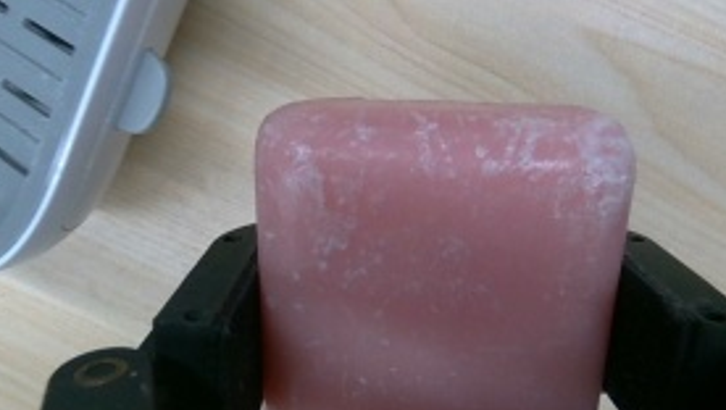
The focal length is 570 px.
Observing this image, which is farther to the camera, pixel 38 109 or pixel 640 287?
pixel 38 109

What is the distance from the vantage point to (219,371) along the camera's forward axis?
7.1 cm

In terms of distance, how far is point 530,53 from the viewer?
0.168 metres

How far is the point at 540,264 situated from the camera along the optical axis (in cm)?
7.4

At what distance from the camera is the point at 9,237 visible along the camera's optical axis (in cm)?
13.3

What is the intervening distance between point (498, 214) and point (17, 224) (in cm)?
11.4

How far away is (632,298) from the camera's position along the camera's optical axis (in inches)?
3.21

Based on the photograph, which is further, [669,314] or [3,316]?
[3,316]

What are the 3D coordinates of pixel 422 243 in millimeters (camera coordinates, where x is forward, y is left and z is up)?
(75, -8, -5)

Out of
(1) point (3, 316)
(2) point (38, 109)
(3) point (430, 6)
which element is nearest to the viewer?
(2) point (38, 109)

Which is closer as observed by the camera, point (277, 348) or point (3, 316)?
point (277, 348)

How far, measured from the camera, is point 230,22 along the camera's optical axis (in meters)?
0.175

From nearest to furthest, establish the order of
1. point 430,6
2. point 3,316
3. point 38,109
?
point 38,109 < point 430,6 < point 3,316

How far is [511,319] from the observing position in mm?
76

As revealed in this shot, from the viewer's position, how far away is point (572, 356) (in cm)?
7.7

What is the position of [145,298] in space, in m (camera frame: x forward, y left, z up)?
(0.194, 0.074, -0.032)

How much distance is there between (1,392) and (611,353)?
8.38 inches

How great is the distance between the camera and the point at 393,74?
0.568 ft

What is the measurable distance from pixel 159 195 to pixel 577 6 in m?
0.141

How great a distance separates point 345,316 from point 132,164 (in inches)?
5.21

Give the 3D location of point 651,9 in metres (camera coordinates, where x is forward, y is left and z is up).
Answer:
(0.163, -0.083, 0.056)

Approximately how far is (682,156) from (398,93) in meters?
0.088
